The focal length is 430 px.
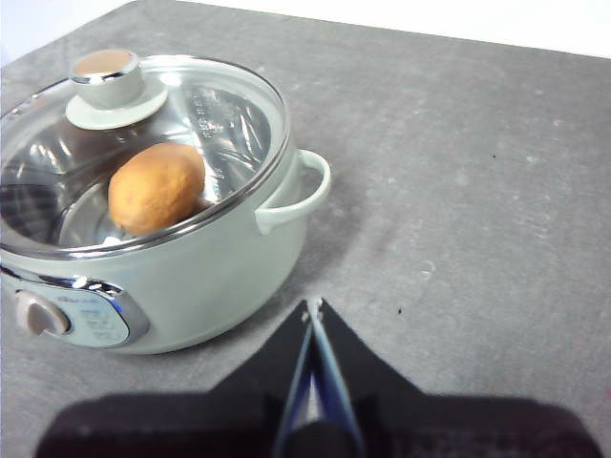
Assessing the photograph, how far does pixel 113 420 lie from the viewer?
0.174ft

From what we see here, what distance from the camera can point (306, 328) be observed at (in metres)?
0.108

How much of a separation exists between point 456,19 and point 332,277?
0.519 metres

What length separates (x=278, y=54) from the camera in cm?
70.8

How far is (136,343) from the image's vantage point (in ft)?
1.008

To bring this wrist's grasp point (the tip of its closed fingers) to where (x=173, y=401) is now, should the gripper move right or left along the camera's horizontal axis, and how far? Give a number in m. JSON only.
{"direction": "left", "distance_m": 0.018}

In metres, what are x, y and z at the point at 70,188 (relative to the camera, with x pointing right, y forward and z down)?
(-0.218, 0.388, -0.035)

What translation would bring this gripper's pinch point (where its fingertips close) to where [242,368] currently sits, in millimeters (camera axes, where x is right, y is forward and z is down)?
(-14, -46, 3)

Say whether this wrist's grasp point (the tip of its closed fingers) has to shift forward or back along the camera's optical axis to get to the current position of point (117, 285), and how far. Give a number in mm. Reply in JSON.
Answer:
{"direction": "forward", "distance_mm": 131}

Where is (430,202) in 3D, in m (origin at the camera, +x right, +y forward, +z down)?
(0.122, 0.448, -0.026)

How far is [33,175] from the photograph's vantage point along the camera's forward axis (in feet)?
1.160

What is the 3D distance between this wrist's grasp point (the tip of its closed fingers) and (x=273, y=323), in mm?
240

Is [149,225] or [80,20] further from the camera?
[80,20]

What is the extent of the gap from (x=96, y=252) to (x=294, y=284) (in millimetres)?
181

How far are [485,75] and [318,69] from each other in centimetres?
24.3

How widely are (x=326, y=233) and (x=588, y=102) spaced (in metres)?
0.393

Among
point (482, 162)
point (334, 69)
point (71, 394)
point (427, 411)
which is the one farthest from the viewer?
point (334, 69)

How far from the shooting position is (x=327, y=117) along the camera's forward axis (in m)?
0.570

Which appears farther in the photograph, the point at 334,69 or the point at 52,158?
the point at 334,69

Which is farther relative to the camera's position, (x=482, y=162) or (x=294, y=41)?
(x=294, y=41)

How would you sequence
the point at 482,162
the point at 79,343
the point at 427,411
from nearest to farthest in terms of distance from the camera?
the point at 427,411 < the point at 79,343 < the point at 482,162

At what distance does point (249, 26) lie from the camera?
0.795 metres

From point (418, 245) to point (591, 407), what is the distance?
18.1 centimetres

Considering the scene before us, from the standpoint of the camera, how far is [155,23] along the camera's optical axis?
0.833 meters

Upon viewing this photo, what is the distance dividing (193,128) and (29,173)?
0.455ft

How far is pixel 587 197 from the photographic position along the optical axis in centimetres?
43.5

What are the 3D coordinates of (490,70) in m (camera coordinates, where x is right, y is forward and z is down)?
(0.255, 0.622, -0.227)
